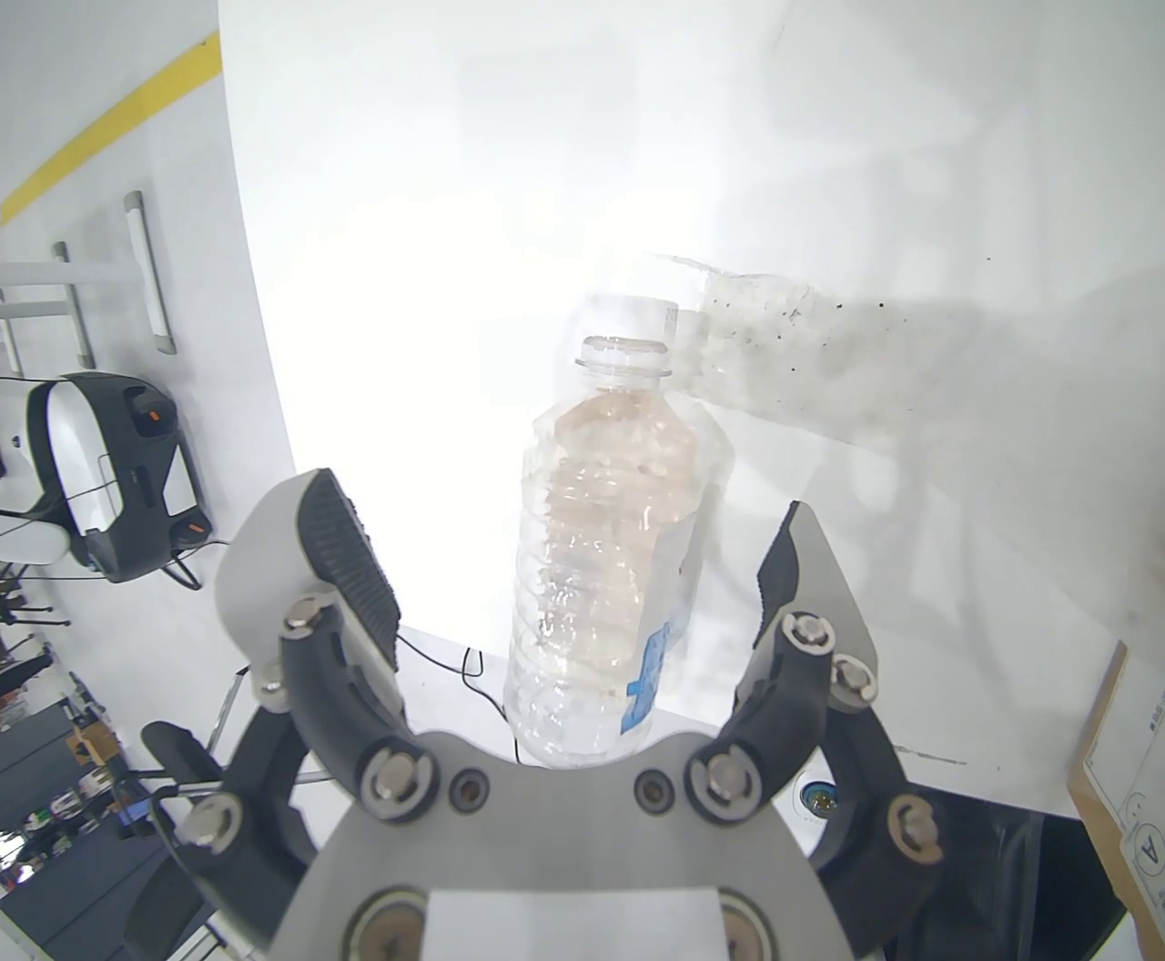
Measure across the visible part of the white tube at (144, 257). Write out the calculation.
Actual span ≈ 47.4 cm
Opposite edges: (130, 193), (165, 352)
Apparent span = √((165 − 130)² + (352 − 193)²) = 163 px
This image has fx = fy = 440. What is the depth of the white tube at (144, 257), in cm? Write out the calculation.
Depth = focal length × actual span ÷ apparent span = 440 × 47.4 ÷ 163 = 128.0 cm
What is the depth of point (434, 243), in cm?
19.1
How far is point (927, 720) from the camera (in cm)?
16.9
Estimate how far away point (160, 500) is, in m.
1.384
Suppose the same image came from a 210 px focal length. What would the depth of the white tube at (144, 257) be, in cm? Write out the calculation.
Depth = focal length × actual span ÷ apparent span = 210 × 47.4 ÷ 163 = 61.1 cm
